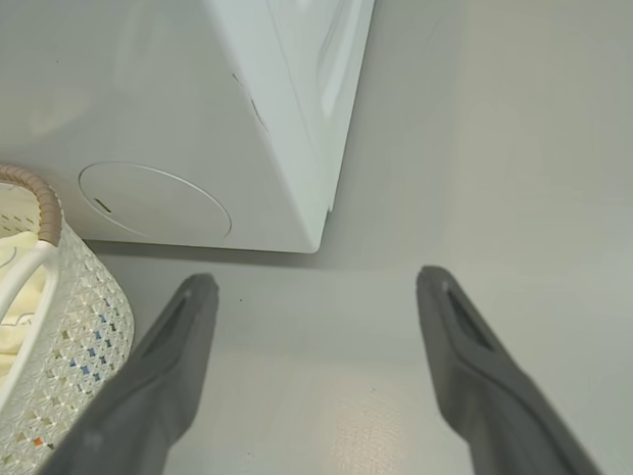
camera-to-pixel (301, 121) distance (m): 0.305
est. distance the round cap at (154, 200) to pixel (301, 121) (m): 0.113
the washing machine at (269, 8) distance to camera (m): 0.246
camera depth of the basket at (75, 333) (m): 0.303
